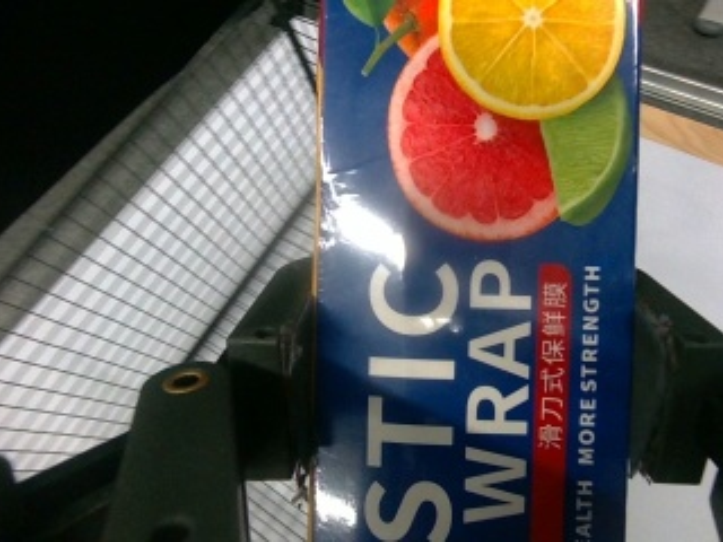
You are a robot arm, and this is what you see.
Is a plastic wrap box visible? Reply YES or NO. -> YES
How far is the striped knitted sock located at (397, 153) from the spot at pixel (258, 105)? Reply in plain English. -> I don't see any striped knitted sock in this image.
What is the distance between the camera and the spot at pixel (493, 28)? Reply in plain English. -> I'd estimate 7.6 cm.
